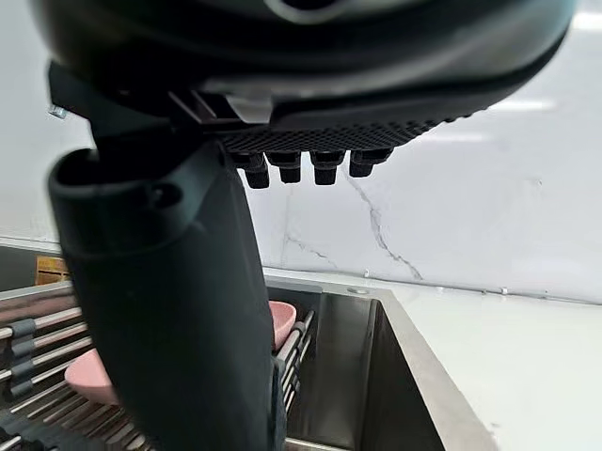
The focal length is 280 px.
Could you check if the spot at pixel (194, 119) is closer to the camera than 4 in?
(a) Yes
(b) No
a
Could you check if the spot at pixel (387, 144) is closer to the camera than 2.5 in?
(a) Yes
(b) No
b
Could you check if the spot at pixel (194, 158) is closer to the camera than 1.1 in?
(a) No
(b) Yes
a
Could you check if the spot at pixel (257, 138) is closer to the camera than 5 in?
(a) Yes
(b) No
a
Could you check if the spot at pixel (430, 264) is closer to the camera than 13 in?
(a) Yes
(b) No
b
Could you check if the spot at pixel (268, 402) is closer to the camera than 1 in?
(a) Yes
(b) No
b
